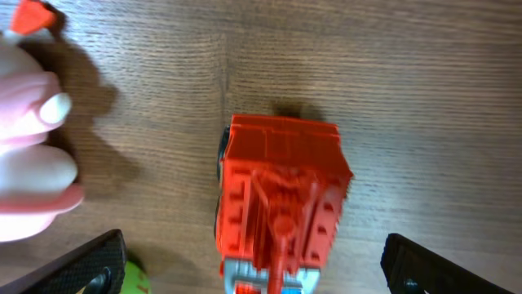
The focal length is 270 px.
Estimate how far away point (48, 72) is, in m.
0.137
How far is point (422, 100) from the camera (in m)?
0.144
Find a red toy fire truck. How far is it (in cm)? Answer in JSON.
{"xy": [285, 175], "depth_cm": 8.7}
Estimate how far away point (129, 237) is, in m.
0.198
